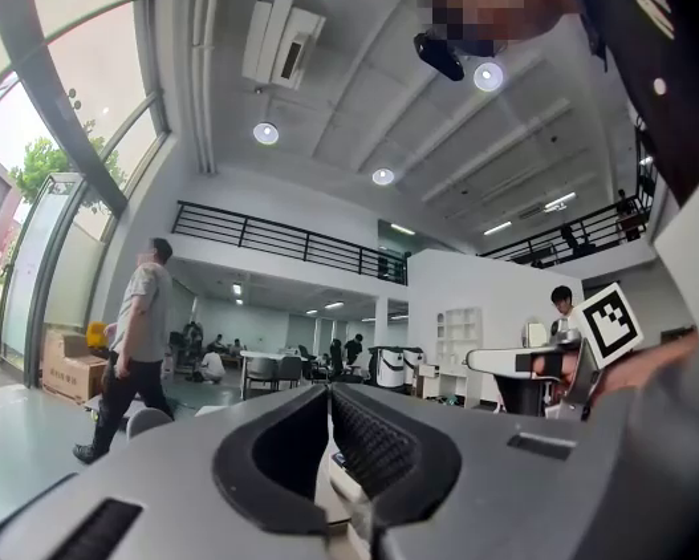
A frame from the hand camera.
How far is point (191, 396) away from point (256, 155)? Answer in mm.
It's about 5636 mm.
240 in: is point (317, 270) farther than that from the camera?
No.
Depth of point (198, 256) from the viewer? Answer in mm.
Point (198, 256) sits about 3255 mm away.
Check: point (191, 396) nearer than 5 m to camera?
Yes.
